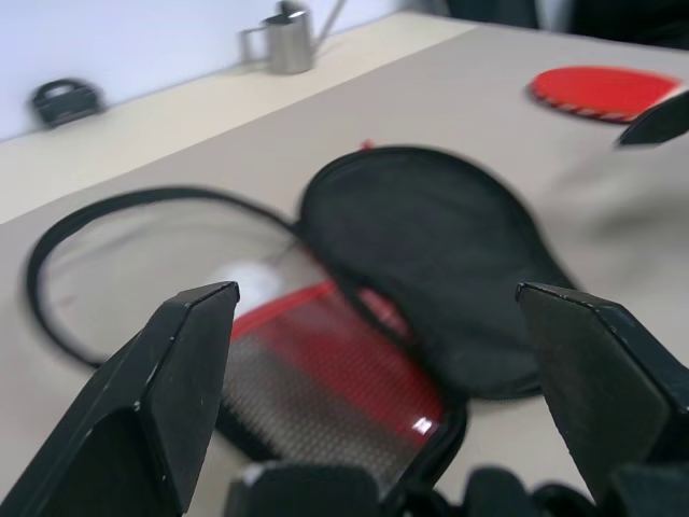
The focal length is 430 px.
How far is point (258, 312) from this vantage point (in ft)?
0.78

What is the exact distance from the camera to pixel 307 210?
34.4 centimetres

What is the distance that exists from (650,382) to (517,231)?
10.61 inches

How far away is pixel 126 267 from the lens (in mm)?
319

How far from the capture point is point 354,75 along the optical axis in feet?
2.04

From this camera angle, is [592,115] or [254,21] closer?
[592,115]

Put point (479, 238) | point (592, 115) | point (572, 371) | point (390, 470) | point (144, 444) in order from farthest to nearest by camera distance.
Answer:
point (592, 115) → point (479, 238) → point (390, 470) → point (572, 371) → point (144, 444)

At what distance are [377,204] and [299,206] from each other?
6.4cm

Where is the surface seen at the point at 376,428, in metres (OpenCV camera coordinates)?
(0.016, 0.079, 0.202)

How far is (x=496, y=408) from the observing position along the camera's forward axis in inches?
8.86

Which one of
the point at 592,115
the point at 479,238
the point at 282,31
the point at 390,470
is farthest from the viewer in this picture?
the point at 282,31

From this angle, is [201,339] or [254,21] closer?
[201,339]

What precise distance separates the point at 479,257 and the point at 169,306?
0.25 metres

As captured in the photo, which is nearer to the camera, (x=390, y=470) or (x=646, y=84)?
(x=390, y=470)

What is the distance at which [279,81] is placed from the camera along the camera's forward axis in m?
0.62

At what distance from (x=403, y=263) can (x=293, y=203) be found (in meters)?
0.13

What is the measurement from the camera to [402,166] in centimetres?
38.9

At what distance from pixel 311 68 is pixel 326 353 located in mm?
562

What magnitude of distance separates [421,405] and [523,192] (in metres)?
0.24

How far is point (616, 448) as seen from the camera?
0.07 metres

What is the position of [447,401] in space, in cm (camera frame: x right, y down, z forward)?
(5.3, 7.1, 21.4)

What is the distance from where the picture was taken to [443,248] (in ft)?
1.00

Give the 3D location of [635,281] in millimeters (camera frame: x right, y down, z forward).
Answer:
(195, 13, 279)
